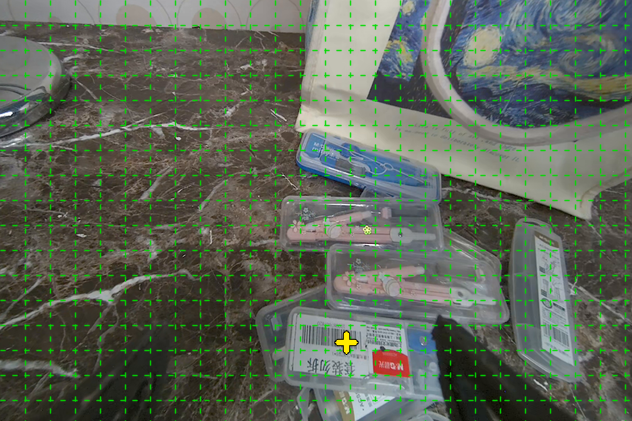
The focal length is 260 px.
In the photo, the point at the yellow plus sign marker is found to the right of the gripper.
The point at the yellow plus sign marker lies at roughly 168 millimetres from the camera.
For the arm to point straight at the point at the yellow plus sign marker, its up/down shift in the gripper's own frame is 72 millimetres down.
